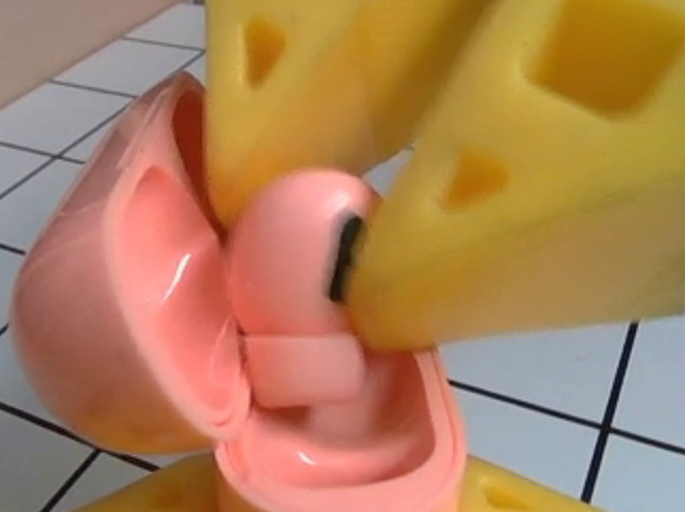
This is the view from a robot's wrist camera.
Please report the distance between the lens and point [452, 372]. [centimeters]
40.8 centimeters.
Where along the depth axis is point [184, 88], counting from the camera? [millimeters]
91 millimeters.
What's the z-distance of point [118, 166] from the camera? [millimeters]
71 millimeters.
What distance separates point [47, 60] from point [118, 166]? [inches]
27.0 inches.
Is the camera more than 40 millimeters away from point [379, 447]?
Yes.
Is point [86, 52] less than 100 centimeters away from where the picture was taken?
Yes.
